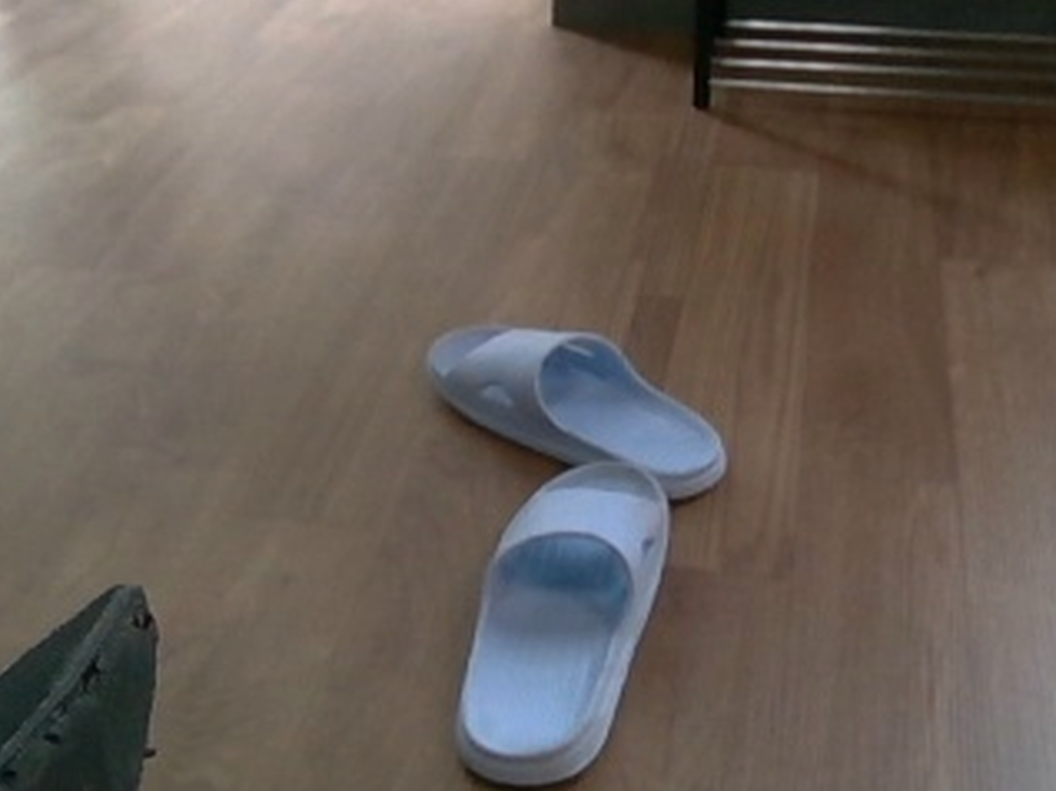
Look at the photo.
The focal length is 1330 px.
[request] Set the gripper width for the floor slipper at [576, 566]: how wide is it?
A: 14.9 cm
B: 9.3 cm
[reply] B
